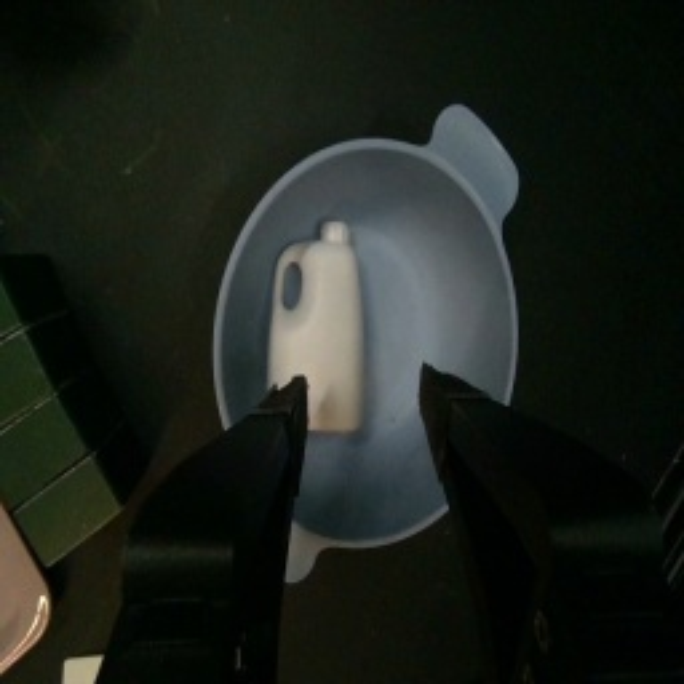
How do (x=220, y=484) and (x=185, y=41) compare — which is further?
(x=185, y=41)

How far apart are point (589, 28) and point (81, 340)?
11.08 inches

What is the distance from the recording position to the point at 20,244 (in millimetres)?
191

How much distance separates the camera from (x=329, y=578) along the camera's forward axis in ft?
0.76

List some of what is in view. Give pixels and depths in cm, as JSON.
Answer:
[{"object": "pale blue bowl", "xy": [372, 295], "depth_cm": 20.6}, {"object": "white toy jug", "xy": [321, 321], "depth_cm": 18.0}]

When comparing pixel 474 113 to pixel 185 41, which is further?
pixel 474 113

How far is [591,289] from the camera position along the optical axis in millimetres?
234

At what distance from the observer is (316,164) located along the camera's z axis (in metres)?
0.15

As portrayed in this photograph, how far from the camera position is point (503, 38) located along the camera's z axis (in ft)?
0.69

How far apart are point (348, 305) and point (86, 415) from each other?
11.7 cm

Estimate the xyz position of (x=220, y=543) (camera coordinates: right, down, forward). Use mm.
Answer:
(-21, 26, 70)

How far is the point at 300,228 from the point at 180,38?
88 millimetres

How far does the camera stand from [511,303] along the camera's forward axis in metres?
0.17

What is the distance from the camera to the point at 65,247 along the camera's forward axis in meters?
0.19

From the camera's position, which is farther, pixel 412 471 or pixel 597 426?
pixel 597 426

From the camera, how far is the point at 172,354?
20.6 centimetres

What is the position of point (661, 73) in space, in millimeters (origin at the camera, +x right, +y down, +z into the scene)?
(173, -109, 226)

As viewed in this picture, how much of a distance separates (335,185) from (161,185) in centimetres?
8.7
